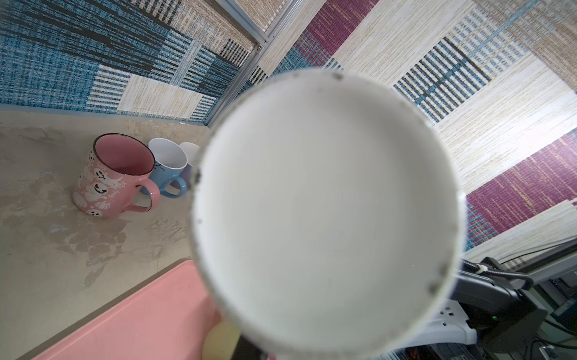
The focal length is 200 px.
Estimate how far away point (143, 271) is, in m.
0.354
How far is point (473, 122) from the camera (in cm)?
54.8
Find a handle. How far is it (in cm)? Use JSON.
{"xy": [175, 178], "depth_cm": 42.3}
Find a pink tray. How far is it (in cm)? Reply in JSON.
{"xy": [157, 325], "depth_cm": 31.9}
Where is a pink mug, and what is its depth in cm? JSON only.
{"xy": [115, 174], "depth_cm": 30.5}
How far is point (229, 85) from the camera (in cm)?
80.3
